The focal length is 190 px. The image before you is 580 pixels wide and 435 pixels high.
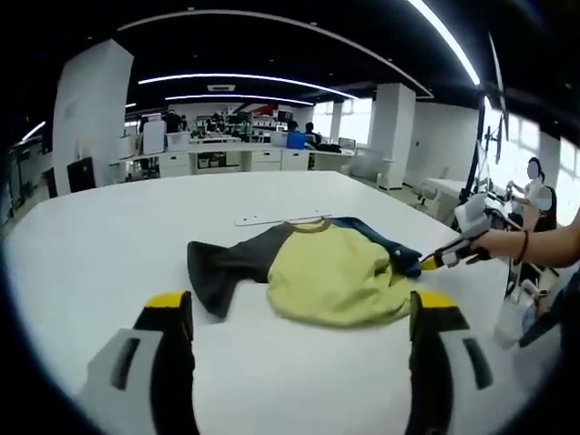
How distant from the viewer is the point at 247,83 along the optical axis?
4494mm

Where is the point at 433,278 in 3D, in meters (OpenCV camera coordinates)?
(0.320, 0.139, 0.326)

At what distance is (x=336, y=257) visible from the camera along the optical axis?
1.266 feet

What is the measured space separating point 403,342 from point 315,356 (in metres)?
0.135

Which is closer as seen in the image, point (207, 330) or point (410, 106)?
point (207, 330)

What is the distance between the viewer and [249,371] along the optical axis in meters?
0.173

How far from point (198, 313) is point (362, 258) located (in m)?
0.316

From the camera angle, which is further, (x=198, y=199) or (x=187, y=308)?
(x=198, y=199)

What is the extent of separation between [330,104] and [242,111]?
2.851 meters

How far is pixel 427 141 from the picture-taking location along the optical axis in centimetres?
364.4

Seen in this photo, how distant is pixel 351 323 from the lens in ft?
0.792

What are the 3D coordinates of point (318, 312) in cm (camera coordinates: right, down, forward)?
(4.1, 14.3, 26.1)

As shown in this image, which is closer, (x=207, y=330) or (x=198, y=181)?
(x=207, y=330)

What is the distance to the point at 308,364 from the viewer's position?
0.617ft

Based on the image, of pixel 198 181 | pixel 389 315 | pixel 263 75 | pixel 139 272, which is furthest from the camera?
pixel 263 75

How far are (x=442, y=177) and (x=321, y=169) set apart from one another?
2.309 m

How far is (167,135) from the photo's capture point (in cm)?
171.3

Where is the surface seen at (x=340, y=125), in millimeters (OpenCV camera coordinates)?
(1601, -2944, 5469)

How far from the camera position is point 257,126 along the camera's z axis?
5262 millimetres

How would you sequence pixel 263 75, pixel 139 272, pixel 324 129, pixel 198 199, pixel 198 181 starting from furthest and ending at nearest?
pixel 324 129 → pixel 263 75 → pixel 198 181 → pixel 198 199 → pixel 139 272

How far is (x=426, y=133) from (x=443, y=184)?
10.212 feet

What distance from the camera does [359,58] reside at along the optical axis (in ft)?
8.056

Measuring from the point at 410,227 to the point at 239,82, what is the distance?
18.806 ft
